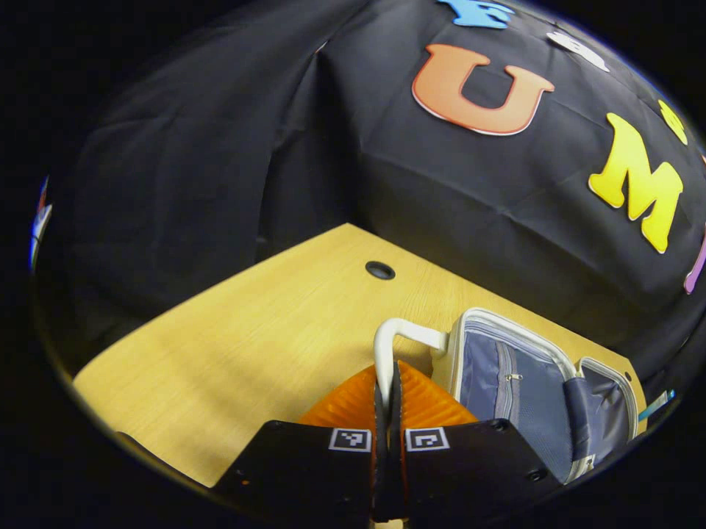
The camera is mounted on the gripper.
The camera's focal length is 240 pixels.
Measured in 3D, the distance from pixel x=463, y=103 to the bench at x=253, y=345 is 20.9 inches.
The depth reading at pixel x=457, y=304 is 13.0 inches.
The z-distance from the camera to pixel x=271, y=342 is 7.1 inches.
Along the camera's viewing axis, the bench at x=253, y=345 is 6.8 inches out.
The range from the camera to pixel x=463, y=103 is 12.1 inches.
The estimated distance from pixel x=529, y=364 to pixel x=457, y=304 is 6.5 inches.
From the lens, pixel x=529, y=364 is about 6.9 inches away.
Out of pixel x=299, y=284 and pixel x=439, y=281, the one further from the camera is pixel x=439, y=281.
